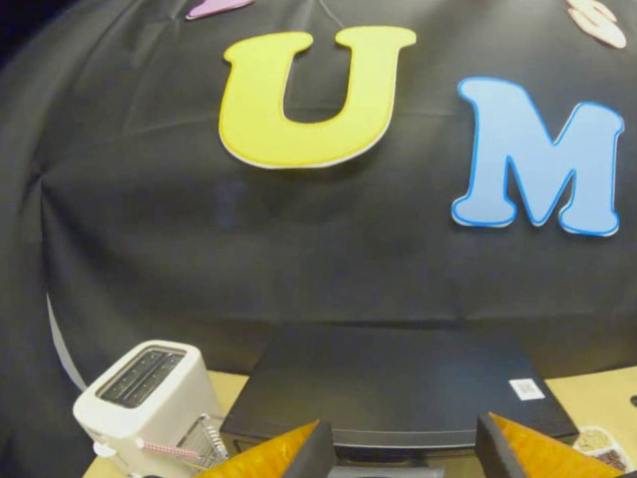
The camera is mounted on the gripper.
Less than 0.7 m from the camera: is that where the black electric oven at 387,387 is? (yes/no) yes
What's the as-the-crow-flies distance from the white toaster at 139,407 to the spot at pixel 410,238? That's roughly 0.492 m.
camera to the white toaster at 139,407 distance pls Somewhere near 0.294 m.
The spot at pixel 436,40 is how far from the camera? Close to 0.450 m.
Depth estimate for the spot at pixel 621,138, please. Depth: 0.407 m.
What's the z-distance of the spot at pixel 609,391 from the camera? Depth: 0.387 m.
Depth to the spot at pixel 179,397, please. 0.350 m from the camera.
